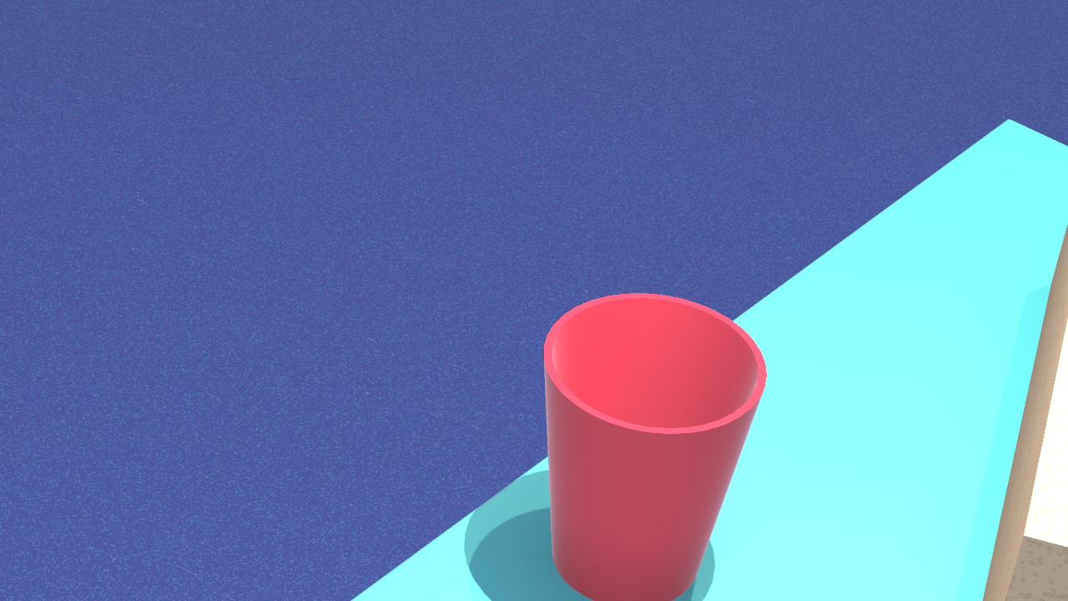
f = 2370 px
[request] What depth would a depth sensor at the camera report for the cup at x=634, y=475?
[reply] About 0.8 metres
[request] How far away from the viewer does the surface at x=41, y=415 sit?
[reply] About 2.4 metres
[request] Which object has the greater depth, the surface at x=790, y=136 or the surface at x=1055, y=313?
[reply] The surface at x=790, y=136
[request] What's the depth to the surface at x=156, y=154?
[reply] About 2.7 metres
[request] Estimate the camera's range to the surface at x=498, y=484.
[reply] About 2.3 metres
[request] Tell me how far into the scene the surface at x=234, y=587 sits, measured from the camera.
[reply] About 2.2 metres
